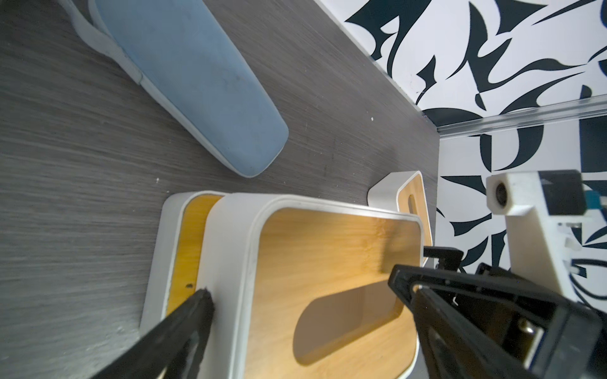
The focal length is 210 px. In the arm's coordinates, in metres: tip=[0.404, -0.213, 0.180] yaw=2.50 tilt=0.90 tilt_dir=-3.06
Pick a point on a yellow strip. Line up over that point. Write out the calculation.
Yellow strip: at (197, 211)
Where the gripper would land: (298, 296)
Error right in the picture: about -0.030 m
Error up in the picture: about 0.037 m
Picture right, in the arm's axes = (cos(yaw), sin(yaw)) = (cos(2.50), sin(2.50)) = (-0.801, 0.598)
Picture up, in the arm's axes = (-sin(yaw), cos(yaw)) = (-0.598, -0.801)
Move = error right * picture right + error up * picture up = -0.030 * (-0.801, 0.598) + 0.037 * (-0.598, -0.801) = (0.002, -0.048) m
Target = tip + move = (0.404, -0.213) + (0.002, -0.048) = (0.406, -0.261) m
Length of the move = sqrt(0.002^2 + (-0.048)^2) = 0.048 m
Lined up to begin with (within 0.02 m)? 0.048 >= 0.02, so no
